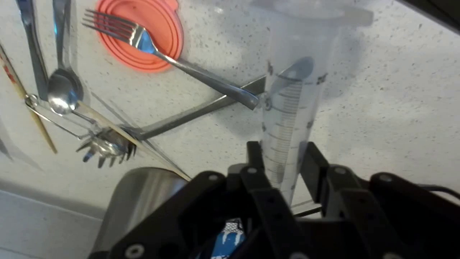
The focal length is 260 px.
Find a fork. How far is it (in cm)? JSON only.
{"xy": [122, 29], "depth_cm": 27.5}
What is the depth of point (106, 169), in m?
0.475
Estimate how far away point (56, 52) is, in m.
0.315
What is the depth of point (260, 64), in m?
0.295
